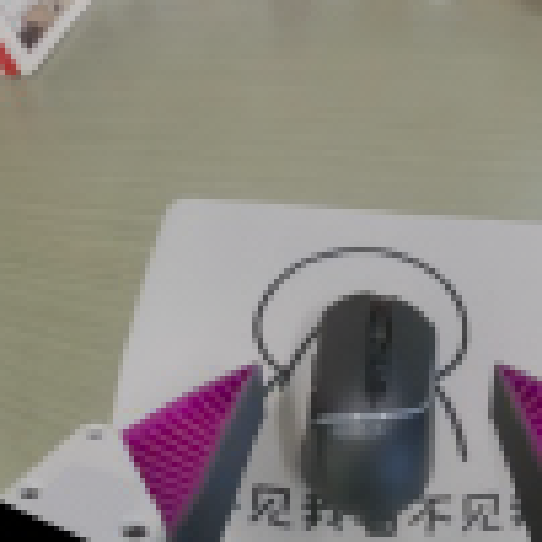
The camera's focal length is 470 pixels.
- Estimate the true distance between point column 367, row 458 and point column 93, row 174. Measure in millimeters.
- Straight line: 262 millimeters.
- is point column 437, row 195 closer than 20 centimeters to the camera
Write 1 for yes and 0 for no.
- 0
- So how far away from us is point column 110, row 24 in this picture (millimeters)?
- Around 417 millimeters.
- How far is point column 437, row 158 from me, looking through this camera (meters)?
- The camera is 0.291 meters from point column 437, row 158.
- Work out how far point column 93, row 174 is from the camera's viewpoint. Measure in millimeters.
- Roughly 322 millimeters.
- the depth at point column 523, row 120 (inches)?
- Somewhere near 11.7 inches.
